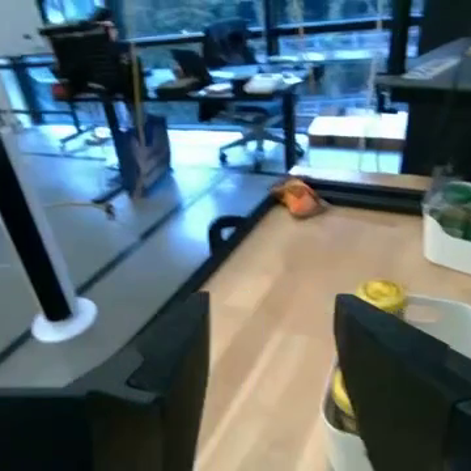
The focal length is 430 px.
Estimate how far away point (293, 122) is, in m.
2.456
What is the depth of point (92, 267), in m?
2.390
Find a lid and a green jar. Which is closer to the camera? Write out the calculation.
Lid: pixel (381, 293), depth ≈ 44.1 cm
Green jar: pixel (453, 208), depth ≈ 61.9 cm
Comparison: 44.1 < 61.9
Answer: lid
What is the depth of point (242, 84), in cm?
216.7
